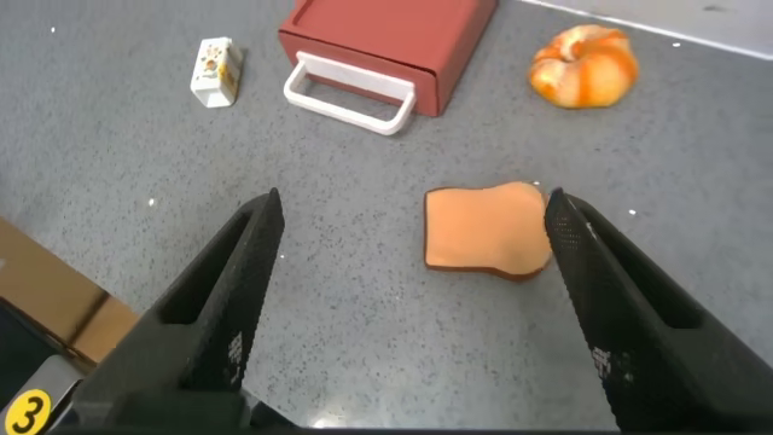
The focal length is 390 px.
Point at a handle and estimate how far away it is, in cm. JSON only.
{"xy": [347, 74], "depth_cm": 44.0}
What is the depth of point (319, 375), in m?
0.37
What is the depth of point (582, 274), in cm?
10.5
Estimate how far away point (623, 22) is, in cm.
46.0
